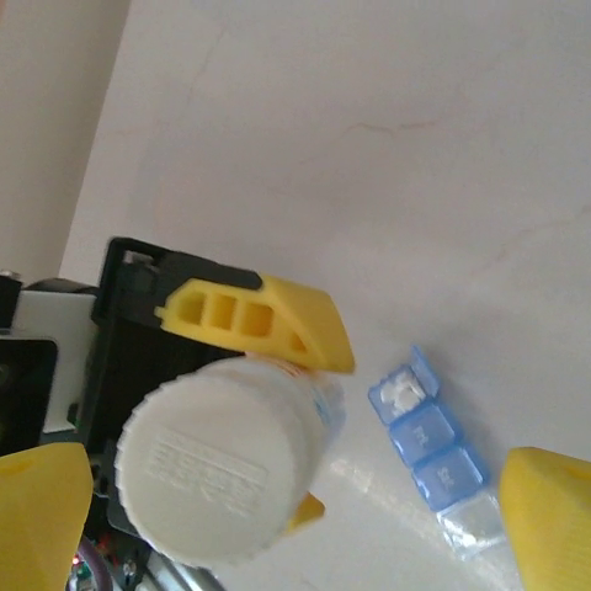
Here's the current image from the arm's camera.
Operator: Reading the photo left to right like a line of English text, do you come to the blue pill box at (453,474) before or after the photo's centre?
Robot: after
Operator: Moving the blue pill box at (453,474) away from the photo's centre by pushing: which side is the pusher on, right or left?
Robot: left
